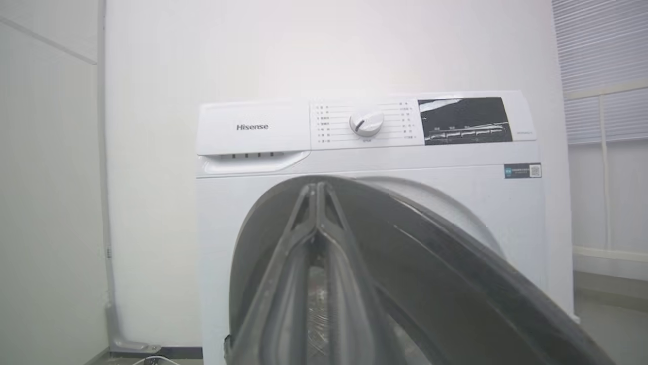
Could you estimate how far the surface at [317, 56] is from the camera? Approximately 0.926 m.
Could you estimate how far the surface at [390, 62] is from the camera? Approximately 0.850 m.
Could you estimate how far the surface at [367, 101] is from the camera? Approximately 0.432 m.
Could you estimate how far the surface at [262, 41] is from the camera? Approximately 0.959 m.
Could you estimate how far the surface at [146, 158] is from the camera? Approximately 0.982 m.
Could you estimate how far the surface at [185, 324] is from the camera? Approximately 1.002 m.
